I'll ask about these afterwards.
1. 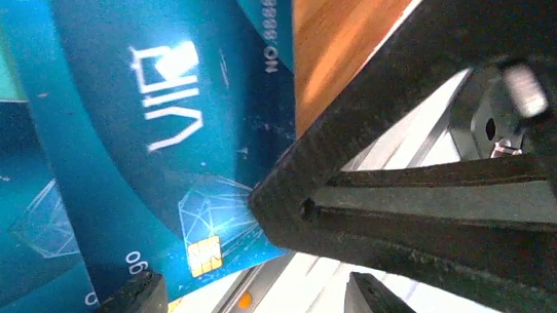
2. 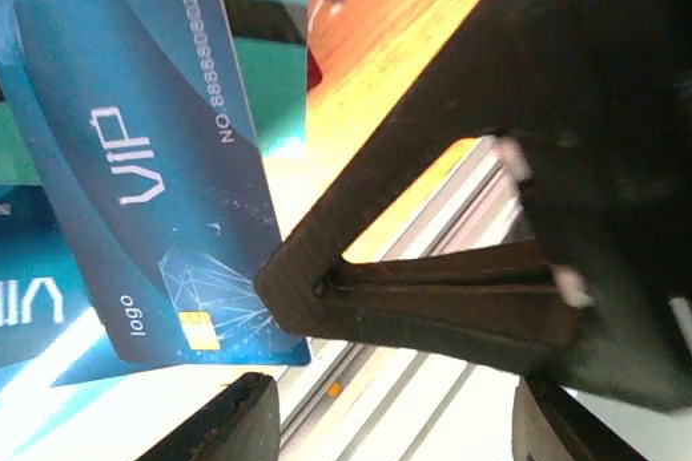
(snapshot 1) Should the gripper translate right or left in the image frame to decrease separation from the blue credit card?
left
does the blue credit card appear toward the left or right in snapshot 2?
left
